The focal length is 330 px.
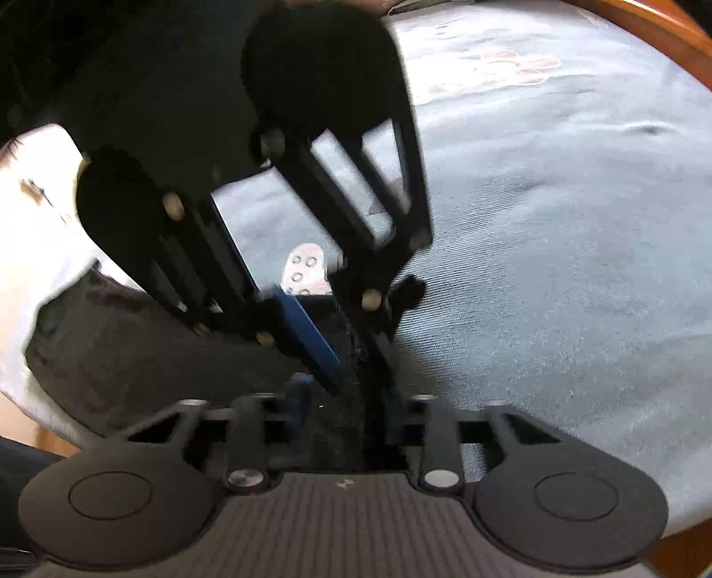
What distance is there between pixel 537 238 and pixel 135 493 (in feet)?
0.70

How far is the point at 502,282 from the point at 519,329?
0.03 metres

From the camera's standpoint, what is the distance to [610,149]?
0.18 metres

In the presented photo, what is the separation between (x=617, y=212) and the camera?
157 mm

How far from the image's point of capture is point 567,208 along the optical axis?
174mm

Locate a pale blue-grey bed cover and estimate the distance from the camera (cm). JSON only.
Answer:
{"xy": [556, 266], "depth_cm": 16.0}

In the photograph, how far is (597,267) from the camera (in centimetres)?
14.8

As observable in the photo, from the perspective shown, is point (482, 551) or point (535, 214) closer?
point (482, 551)

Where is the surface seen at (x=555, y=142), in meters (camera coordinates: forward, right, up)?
(0.202, 0.167, 0.130)

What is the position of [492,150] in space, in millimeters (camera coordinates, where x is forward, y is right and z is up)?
(217, 113, 118)

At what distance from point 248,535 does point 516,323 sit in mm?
157

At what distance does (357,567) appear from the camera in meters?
0.04

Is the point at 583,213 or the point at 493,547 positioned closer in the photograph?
the point at 493,547

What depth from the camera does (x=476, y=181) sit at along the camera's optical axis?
20.9cm

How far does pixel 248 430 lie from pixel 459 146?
252mm

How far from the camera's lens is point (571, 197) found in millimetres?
176

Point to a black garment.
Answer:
(133,364)

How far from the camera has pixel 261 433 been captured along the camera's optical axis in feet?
0.24

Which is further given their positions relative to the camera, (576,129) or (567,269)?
(576,129)
